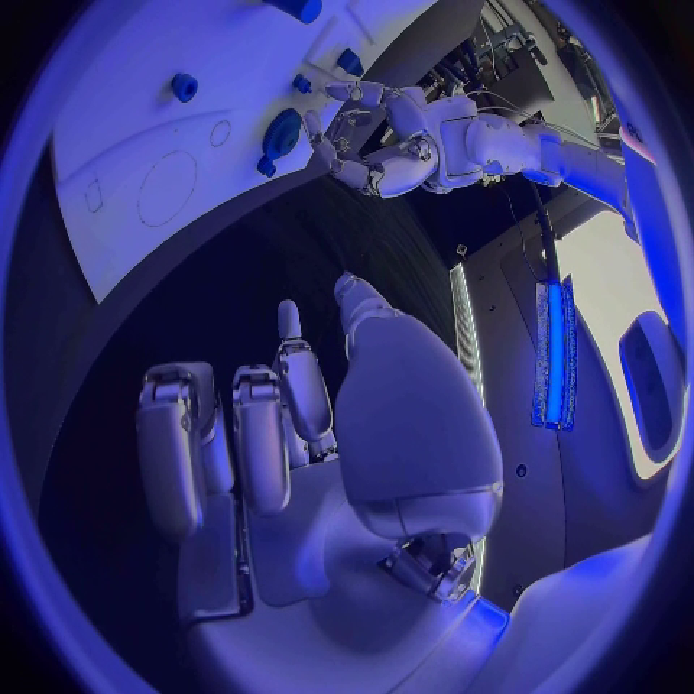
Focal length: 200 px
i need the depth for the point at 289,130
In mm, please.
189

